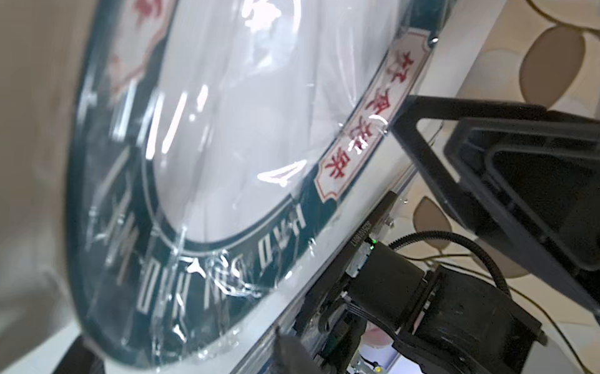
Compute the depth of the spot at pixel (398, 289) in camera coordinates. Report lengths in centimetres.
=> 45.4 centimeters.
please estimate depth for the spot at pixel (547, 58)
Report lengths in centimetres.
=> 61.0 centimeters.
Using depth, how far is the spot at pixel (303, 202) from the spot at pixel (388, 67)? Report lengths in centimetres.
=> 7.5 centimeters.
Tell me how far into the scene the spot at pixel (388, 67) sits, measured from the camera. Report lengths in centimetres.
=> 21.4 centimeters.
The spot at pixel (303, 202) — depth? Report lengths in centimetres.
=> 19.7 centimeters.
